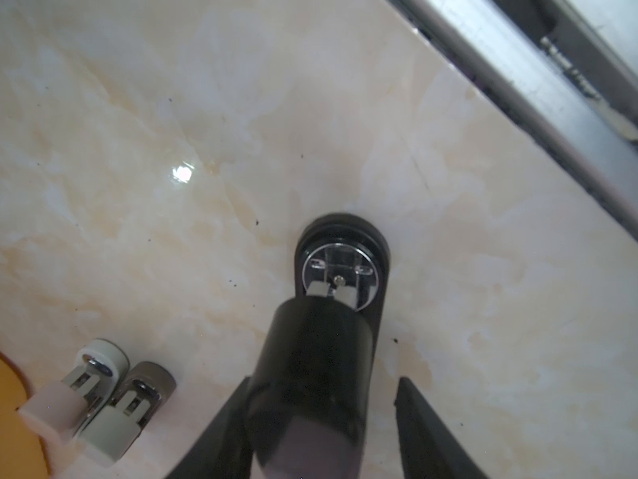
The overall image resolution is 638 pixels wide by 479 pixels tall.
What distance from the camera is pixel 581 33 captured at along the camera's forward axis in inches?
2.72

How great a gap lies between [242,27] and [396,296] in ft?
0.338

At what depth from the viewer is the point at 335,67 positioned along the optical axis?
0.268ft

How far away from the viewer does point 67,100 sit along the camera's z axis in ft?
0.342

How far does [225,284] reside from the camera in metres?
0.126

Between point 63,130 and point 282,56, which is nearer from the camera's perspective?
point 282,56

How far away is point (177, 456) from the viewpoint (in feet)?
0.683

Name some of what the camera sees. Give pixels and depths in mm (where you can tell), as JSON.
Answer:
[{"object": "tabletop", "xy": [117, 165], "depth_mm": 112}, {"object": "pink stapler", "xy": [75, 386], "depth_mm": 144}, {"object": "grey stapler", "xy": [125, 411], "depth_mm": 141}, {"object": "black stapler", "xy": [317, 353]}]

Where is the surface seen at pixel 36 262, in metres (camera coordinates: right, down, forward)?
(-0.152, 0.011, 0.147)

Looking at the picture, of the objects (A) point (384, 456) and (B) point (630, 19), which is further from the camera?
(A) point (384, 456)

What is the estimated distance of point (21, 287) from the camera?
0.522ft

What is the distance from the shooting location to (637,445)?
11.6 centimetres

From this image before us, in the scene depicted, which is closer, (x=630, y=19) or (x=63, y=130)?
(x=630, y=19)

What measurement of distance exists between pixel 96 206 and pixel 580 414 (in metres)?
0.232

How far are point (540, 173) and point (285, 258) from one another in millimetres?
93

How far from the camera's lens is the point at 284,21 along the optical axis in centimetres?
8.0

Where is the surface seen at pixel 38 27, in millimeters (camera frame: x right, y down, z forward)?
(-97, -69, 95)

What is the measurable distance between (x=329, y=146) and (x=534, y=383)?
127 millimetres
